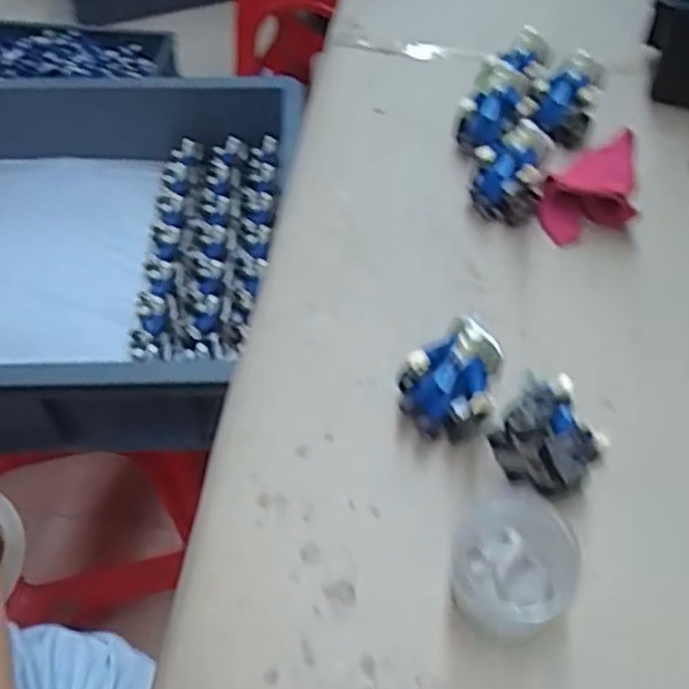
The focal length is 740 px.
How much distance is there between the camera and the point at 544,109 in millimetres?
570

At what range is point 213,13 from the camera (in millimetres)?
2274

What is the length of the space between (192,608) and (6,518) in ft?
0.33

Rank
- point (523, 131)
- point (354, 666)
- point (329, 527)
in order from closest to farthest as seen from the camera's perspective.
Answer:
point (354, 666) → point (329, 527) → point (523, 131)

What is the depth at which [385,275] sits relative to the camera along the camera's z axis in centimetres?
48.4

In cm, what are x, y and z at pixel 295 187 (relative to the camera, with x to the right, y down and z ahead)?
(-3.7, -11.9, 56.0)

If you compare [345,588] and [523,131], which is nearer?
[345,588]

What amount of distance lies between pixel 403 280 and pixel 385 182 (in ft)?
0.38

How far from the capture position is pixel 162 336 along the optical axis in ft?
2.32

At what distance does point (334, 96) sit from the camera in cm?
65.1

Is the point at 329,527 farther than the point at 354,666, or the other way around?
the point at 329,527

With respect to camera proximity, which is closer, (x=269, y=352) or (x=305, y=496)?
(x=305, y=496)

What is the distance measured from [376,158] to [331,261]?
12.7 centimetres

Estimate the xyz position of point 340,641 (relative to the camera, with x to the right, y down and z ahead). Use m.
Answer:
(-0.002, 0.135, 0.343)

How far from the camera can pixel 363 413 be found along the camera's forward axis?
16.41 inches

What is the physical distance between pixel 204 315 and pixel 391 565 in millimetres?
416

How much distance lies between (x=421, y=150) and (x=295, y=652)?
386 mm

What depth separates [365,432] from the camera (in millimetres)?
411

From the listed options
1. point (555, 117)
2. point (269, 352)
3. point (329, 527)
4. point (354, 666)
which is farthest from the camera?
point (555, 117)

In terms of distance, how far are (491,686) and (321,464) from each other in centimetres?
13.4

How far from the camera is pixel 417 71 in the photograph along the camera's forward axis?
654 mm

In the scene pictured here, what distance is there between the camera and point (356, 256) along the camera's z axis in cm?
50.0

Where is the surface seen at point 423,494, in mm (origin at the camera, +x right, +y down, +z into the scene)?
(41, 78, 390)
